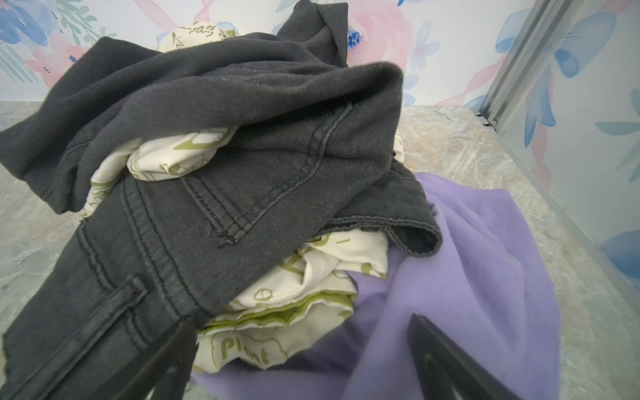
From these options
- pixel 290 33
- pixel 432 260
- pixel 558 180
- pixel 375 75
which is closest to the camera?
pixel 375 75

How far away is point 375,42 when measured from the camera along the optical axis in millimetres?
354

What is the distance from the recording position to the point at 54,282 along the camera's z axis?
112 millimetres

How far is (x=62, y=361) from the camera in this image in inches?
3.52

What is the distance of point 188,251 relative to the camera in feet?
0.359

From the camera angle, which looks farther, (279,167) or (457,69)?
(457,69)

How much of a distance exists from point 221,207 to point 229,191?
0.035ft

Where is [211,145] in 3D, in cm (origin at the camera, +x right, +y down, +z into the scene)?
(-4.8, -2.7, 11.7)

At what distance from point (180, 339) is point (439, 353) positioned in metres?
0.085

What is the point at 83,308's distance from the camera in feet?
0.333

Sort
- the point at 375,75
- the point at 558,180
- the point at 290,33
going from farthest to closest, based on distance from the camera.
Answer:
the point at 558,180 > the point at 290,33 > the point at 375,75

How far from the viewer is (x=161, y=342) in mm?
68

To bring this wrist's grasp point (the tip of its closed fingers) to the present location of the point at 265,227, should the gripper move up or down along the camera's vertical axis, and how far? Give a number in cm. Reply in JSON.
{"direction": "up", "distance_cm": 3.7}

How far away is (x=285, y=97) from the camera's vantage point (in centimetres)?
9.8

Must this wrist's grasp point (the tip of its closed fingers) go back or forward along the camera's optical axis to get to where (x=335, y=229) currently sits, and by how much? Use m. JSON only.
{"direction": "forward", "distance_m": 0.024}

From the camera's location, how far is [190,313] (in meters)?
0.095

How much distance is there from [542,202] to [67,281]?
39.1 cm

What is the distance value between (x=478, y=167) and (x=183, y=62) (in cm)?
32.6

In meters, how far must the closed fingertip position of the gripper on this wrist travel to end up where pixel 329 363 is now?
0.043

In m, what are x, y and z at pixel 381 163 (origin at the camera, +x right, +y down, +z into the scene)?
(0.040, -0.018, 0.116)

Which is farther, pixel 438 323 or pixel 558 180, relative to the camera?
pixel 558 180

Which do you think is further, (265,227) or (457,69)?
(457,69)

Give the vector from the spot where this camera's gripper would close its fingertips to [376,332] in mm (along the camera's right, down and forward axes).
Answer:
(33, 3, 3)

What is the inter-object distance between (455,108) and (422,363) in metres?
0.401

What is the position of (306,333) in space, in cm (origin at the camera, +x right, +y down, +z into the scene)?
(0.1, 6.6, 11.9)

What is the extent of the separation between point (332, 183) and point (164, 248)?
89 mm

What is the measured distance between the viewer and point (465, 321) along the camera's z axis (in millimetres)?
101
